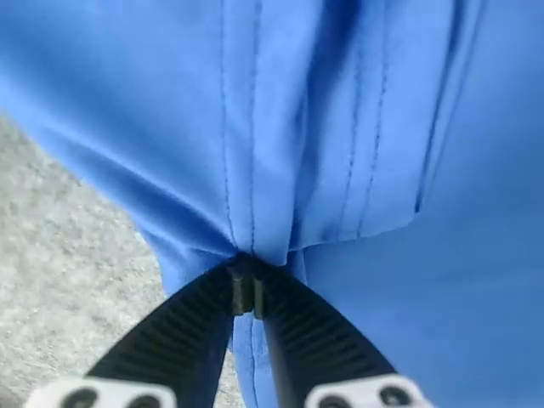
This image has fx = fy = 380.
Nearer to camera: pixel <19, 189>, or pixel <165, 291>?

Pixel <19, 189>.

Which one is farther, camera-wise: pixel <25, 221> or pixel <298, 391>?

Pixel <25, 221>.

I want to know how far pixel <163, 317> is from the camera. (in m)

0.097 meters.

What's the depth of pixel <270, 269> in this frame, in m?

0.126 meters.

